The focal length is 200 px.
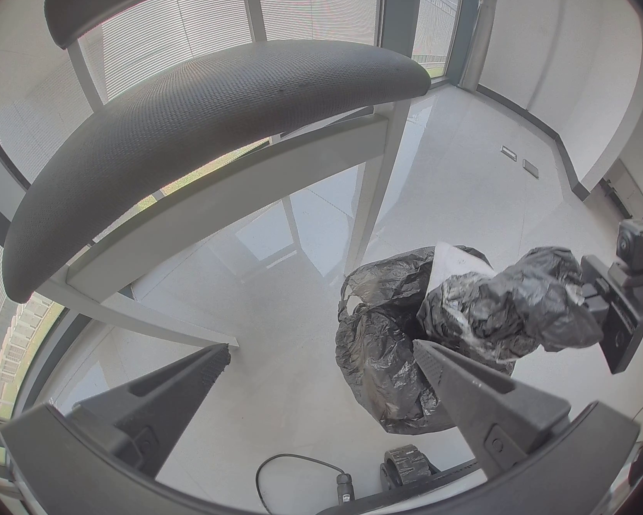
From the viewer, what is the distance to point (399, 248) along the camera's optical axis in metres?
0.561

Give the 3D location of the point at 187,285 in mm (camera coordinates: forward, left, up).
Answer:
(489, 371, -82)

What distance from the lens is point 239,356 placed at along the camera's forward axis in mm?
415

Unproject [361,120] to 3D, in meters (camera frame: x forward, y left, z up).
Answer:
(0.149, -0.036, 0.117)

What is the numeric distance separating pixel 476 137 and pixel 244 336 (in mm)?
1485

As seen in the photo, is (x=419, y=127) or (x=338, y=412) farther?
(x=419, y=127)

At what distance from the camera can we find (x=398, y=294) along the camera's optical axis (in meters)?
0.236

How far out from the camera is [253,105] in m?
0.079

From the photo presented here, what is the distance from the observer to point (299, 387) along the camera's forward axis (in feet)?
1.278

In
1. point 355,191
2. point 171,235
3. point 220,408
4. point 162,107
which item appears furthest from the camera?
point 355,191

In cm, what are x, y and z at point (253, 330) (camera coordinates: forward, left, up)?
(44.5, 15.9, -17.3)

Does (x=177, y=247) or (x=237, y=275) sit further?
(x=237, y=275)

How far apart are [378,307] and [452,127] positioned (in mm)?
1294

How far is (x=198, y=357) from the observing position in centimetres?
7.5

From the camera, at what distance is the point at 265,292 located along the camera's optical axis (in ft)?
1.602

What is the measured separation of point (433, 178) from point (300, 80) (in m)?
0.790

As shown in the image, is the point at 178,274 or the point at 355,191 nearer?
the point at 178,274

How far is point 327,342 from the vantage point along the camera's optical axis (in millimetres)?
436

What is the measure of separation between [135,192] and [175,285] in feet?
1.761

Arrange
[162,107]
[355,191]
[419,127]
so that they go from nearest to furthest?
[162,107] → [355,191] → [419,127]

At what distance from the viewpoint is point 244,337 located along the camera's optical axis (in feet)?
1.430

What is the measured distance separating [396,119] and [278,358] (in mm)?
469
